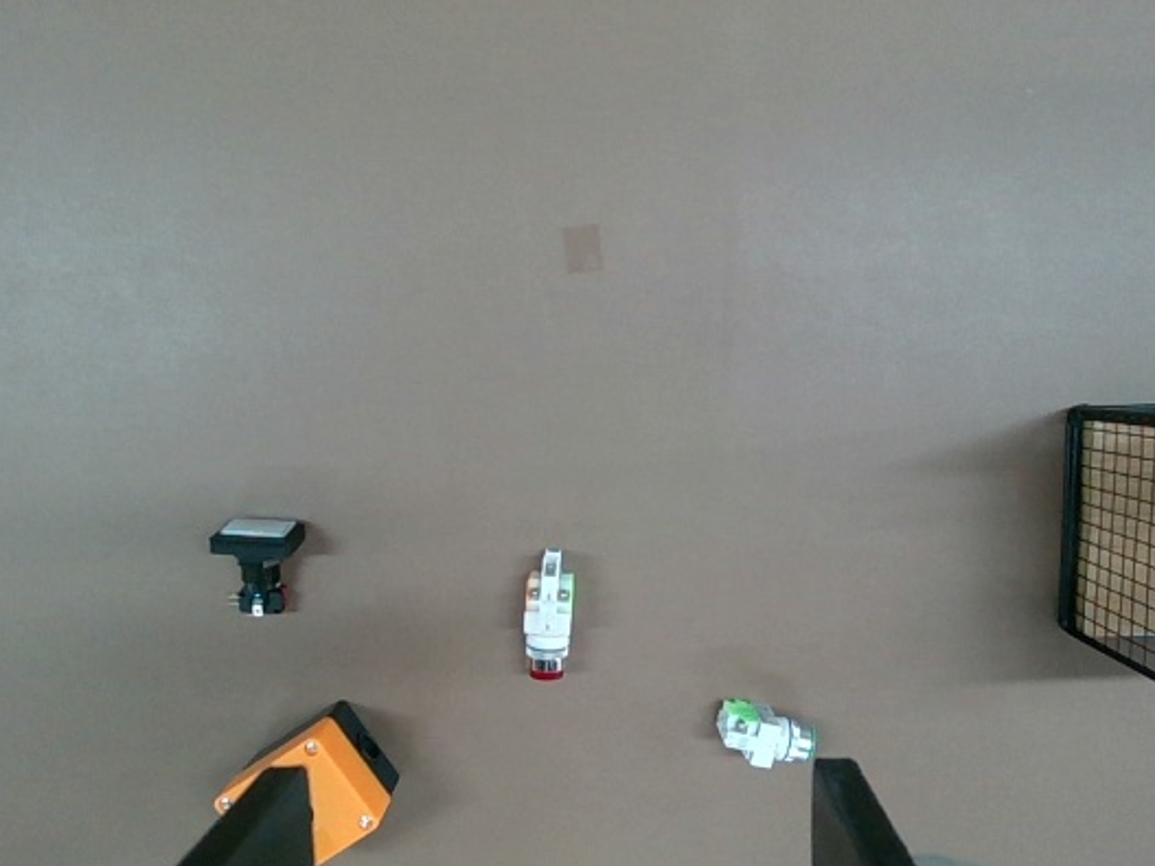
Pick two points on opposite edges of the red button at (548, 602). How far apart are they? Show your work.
Real span ≈ 8.6 cm
Opposite edges: (544, 680), (551, 549)
Span in the image = √((551 - 544)² + (680 - 549)²) = 131 px
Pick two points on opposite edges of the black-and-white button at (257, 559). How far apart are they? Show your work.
Real span ≈ 6.4 cm
Opposite edges: (257, 518), (257, 614)
Span in the image = 614 - 518 = 96 px
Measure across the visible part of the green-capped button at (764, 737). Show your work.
Real span ≈ 3.6 cm
Opposite edges: (751, 763), (776, 714)
Span in the image = √((776 - 751)² + (763 - 714)²) = 55 px
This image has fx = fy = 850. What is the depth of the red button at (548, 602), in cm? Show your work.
Depth = focal length · real span / span in the image = 850 · 8.6 / 131 = 55.8 cm
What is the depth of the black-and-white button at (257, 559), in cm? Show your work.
Depth = focal length · real span / span in the image = 850 · 6.4 / 96 = 56.7 cm
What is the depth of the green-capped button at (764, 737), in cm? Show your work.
Depth = focal length · real span / span in the image = 850 · 3.6 / 55 = 55.6 cm
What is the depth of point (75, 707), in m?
0.577
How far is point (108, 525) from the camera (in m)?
0.564
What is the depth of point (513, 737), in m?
0.589
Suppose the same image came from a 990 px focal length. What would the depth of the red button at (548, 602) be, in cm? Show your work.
Depth = focal length · real span / span in the image = 990 · 8.6 / 131 = 65.0 cm
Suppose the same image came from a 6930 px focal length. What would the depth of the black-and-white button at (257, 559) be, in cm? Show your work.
Depth = focal length · real span / span in the image = 6930 · 6.4 / 96 = 462.0 cm
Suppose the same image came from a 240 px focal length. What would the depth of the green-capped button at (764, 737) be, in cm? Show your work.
Depth = focal length · real span / span in the image = 240 · 3.6 / 55 = 15.7 cm
